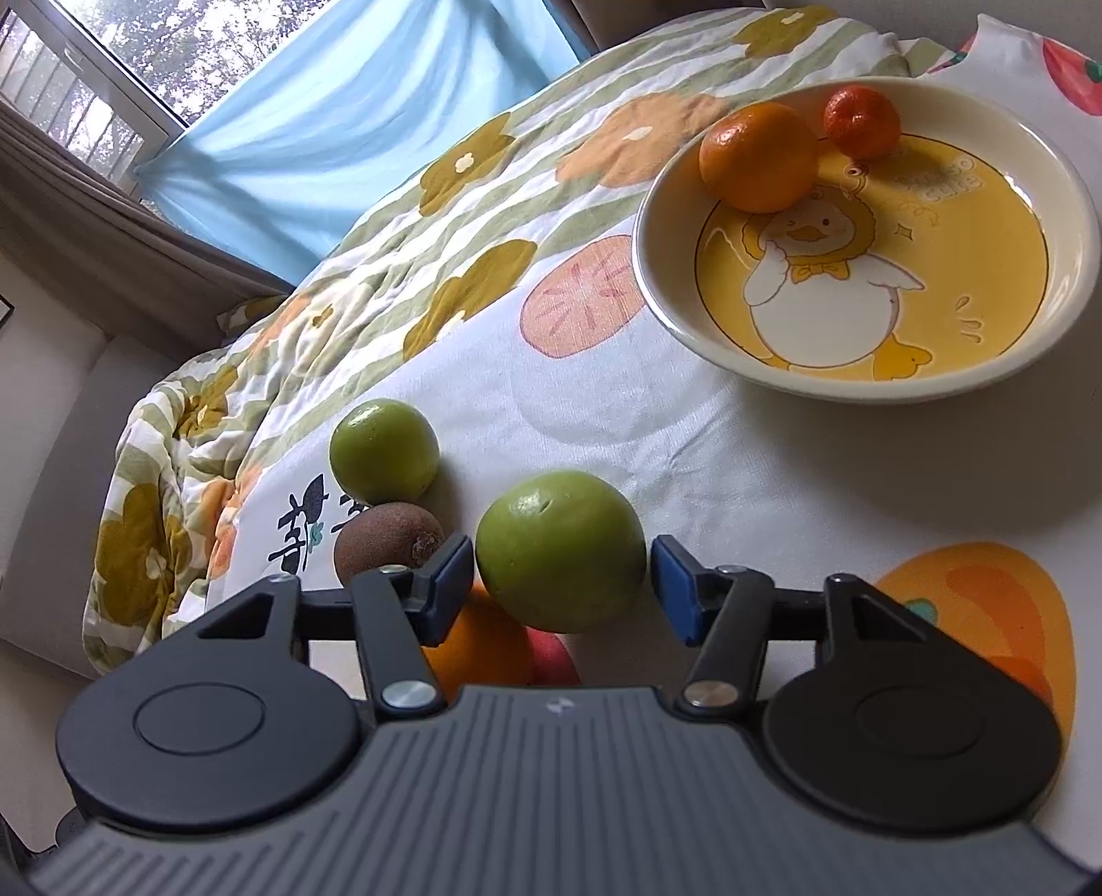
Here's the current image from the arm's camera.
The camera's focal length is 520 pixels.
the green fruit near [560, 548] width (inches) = 1.8
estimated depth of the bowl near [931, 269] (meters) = 0.154
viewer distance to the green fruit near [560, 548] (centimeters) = 12.5
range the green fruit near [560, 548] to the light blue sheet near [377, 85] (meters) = 1.544
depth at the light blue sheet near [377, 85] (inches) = 46.4
